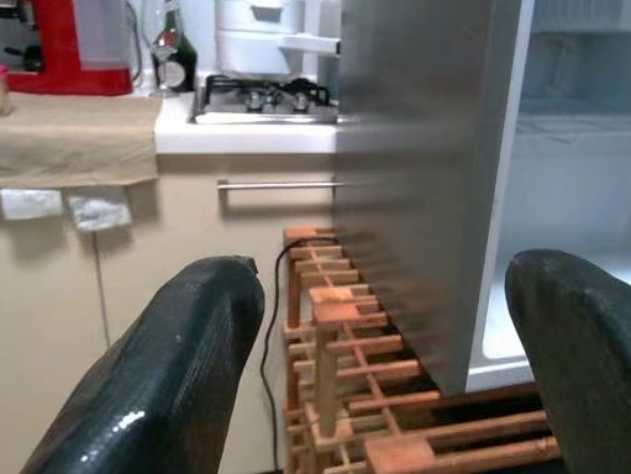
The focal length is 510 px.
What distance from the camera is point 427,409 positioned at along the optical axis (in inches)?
18.67

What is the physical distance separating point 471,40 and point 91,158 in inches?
21.67

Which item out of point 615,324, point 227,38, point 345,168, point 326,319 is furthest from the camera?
point 227,38

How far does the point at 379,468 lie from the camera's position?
40.0cm

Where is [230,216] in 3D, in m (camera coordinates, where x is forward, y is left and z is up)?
(0.811, 0.136, 0.032)

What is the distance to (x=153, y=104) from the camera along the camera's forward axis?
3.091ft

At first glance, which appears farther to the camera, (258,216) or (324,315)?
(258,216)

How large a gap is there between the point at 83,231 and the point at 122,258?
0.070m

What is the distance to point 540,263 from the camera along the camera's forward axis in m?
0.091

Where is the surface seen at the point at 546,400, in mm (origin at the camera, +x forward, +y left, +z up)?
(87, -41, -29)

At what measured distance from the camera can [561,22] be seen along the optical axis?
1.744ft

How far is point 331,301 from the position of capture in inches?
24.48

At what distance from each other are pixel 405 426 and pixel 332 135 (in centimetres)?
46.2

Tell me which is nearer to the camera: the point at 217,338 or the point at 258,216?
the point at 217,338

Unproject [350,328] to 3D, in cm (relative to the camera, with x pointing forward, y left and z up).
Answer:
(57.7, -3.9, -10.5)

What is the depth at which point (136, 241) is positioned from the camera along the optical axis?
0.796m

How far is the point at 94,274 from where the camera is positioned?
804mm

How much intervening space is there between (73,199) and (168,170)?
135 millimetres

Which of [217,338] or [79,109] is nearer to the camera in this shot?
[217,338]

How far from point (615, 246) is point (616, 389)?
2.374 feet

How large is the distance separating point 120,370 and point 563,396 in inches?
2.60

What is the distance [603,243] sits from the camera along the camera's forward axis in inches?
26.85

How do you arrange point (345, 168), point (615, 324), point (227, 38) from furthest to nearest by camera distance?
1. point (227, 38)
2. point (345, 168)
3. point (615, 324)
